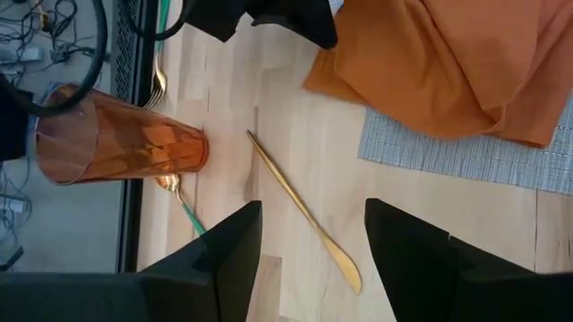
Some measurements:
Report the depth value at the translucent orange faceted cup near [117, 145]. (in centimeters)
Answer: 25.8 cm
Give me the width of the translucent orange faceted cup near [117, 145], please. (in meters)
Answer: 0.076 m
